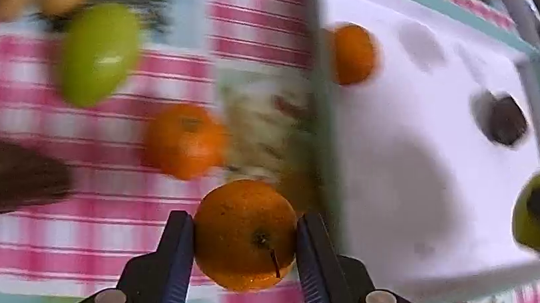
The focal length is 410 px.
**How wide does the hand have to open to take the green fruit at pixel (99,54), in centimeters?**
5.4 centimeters

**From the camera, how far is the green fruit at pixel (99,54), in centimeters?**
17.4 centimeters

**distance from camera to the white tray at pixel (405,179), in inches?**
9.8 inches

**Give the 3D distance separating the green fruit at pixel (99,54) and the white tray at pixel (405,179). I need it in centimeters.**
19.8 centimeters

